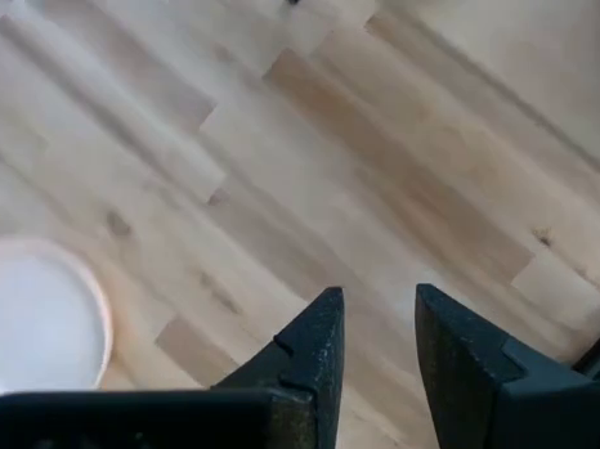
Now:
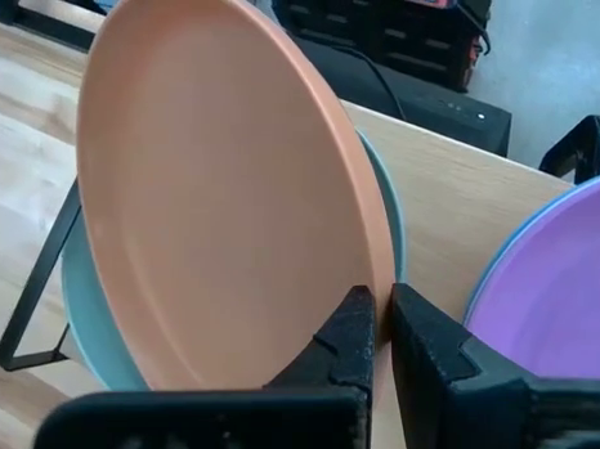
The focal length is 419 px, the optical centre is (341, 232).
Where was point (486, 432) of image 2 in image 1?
on the gripper
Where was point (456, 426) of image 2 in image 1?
on the gripper
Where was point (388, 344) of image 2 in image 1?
on the gripper
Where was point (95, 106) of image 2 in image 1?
out of view
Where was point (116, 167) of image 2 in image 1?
out of view
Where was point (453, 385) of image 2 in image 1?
on the gripper
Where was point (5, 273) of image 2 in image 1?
out of view
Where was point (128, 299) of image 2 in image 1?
out of view
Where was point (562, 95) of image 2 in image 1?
out of view
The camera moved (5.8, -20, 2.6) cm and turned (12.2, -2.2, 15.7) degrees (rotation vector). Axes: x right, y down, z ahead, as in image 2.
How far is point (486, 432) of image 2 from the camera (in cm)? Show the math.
Match in image 1: it moves with the camera, so can't triangulate
Depth by eye: about 5.0 cm
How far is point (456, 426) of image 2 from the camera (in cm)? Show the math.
Match in image 1: it moves with the camera, so can't triangulate
Depth by eye: about 5.9 cm
